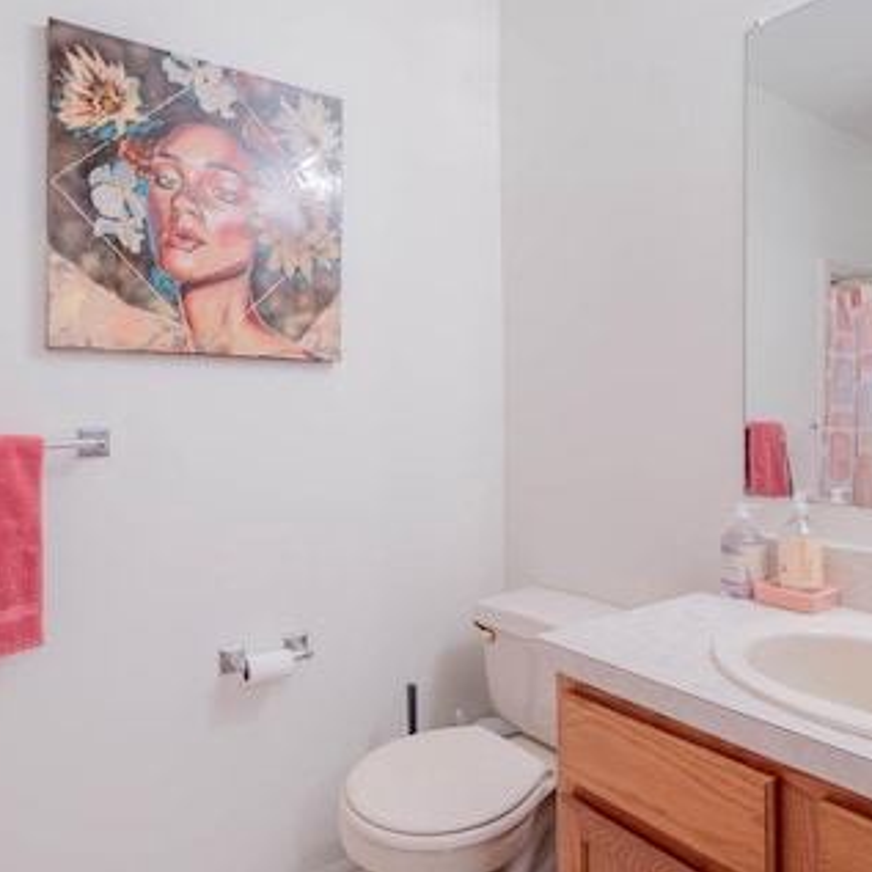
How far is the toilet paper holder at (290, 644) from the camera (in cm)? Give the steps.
Opposite edges: (218, 665), (311, 645)
Physical size: about 21.9 cm
Size in pixels = sqrt((311 - 218)^2 + (665 - 645)^2) = 95 px
Focal length: about 700 px
Distance = focal length * physical size / size in pixels = 700 * 21.9 / 95 = 161.4 cm
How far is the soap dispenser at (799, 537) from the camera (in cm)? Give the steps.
Opposite edges: (799, 494), (799, 590)
Physical size: about 17.9 cm
Size in pixels = 590 - 494 = 96 px
Distance = focal length * physical size / size in pixels = 700 * 17.9 / 96 = 130.5 cm
